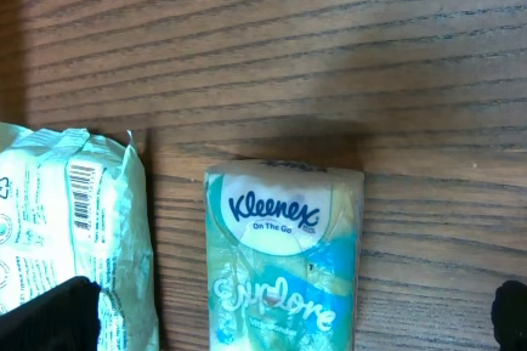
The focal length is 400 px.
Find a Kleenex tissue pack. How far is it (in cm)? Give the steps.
Pixel: (283, 266)
Endpoints: (208, 267), (356, 267)
Size in pixels = 356 - 208 = 148 px
Real size ≈ 5.0 cm
Depth = focal length * real size / size in pixels = 400 * 5.0 / 148 = 13.5 cm
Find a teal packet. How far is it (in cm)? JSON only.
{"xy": [66, 241], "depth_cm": 15.5}
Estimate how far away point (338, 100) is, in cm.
14.2
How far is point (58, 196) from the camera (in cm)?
15.3
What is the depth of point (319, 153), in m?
0.147
